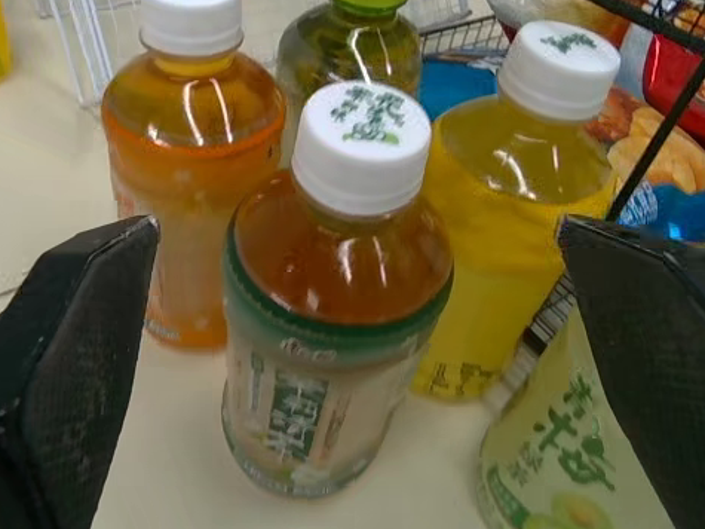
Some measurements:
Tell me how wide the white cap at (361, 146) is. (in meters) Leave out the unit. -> 0.030
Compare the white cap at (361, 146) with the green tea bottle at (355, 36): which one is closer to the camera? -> white cap
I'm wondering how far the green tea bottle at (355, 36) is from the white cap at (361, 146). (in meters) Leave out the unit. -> 0.102
